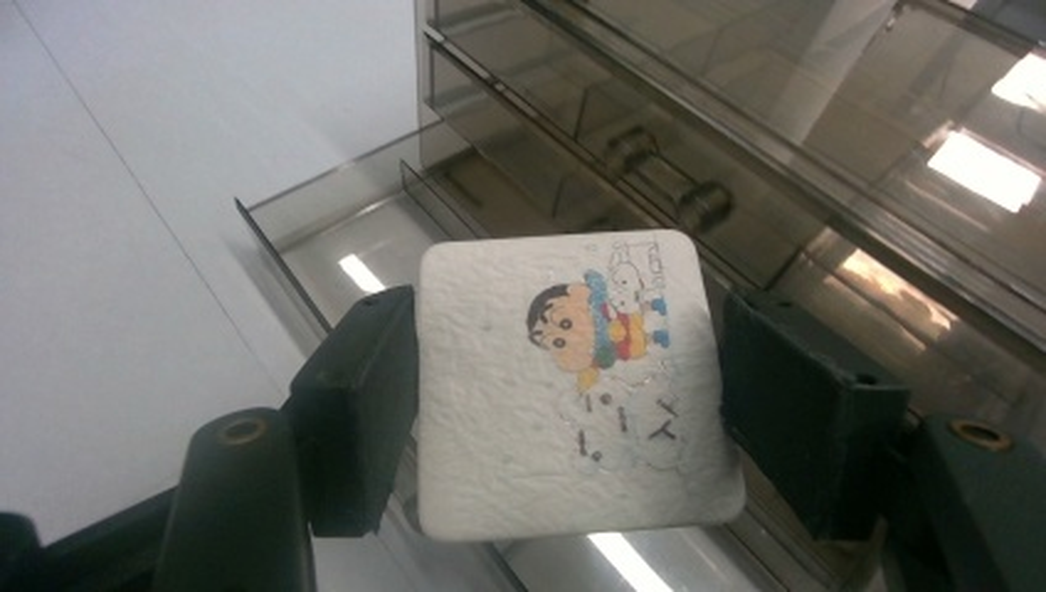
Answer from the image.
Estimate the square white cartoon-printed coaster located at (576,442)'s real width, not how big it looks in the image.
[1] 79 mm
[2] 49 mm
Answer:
2
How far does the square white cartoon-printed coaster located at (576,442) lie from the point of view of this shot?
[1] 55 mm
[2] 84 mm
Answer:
2
